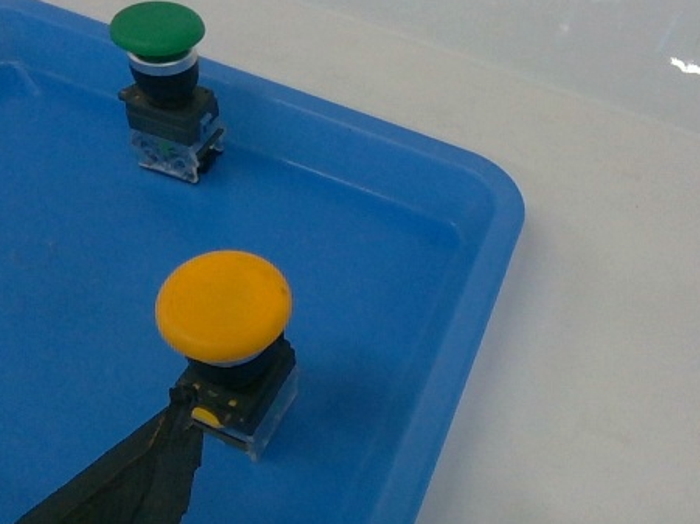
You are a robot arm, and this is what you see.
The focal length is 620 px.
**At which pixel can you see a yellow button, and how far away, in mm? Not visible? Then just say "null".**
(224, 306), 177mm

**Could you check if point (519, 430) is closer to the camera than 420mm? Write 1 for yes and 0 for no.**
1

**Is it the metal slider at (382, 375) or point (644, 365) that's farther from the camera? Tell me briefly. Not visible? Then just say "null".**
null

